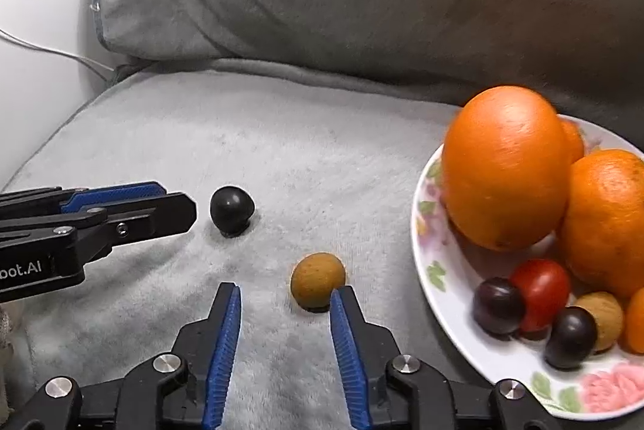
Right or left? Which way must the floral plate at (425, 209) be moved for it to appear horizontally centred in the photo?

left

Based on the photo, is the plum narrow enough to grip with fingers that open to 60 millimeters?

yes

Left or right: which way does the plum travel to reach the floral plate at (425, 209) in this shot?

right

